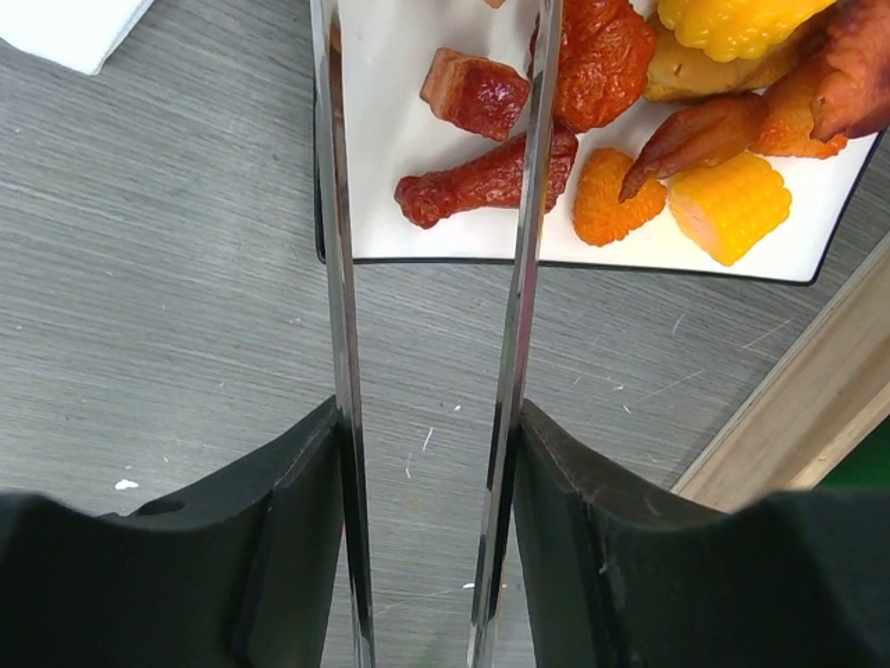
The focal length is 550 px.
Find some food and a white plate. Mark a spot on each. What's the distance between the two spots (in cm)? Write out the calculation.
Food: pixel (604, 221), depth ≈ 20.0 cm
White plate: pixel (397, 138), depth ≈ 18.2 cm
Gap across the image ≈ 7.8 cm
Depth gap = 20.0 - 18.2 = 1.8 cm
Straight-line distance = √(gap across the image² + depth gap²) = √(7.8² + 1.8²) = 8.0 cm
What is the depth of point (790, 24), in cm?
15.2
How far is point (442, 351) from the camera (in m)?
0.26
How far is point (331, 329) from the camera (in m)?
0.23
